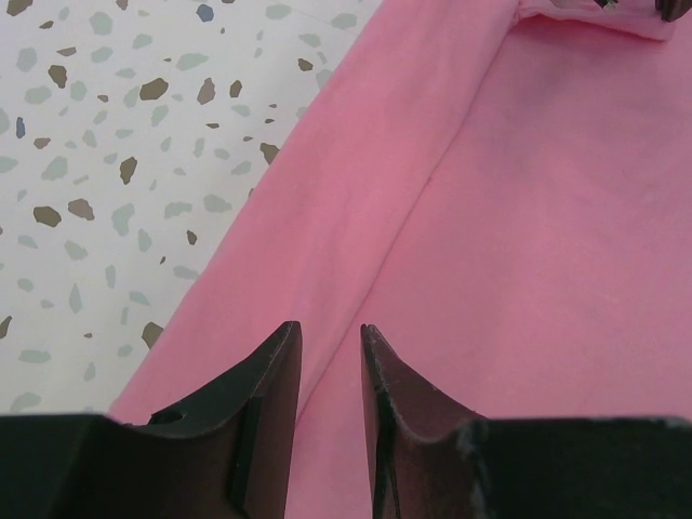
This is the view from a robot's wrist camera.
Q1. camera to the spot at pixel x=29, y=196 distance pls
In inches, please. Round it.
A1. The photo places the spot at pixel x=29, y=196 at a depth of 11 in.

Q2. Please tell me the depth of the spot at pixel x=185, y=191 as seen from the camera. In inches, please. Round it.
A2. The spot at pixel x=185, y=191 lies at roughly 11 in from the camera.

Q3. how about the spot at pixel x=34, y=319, is it farther than 5 in from the camera
Write 1 for yes and 0 for no.
A3. 1

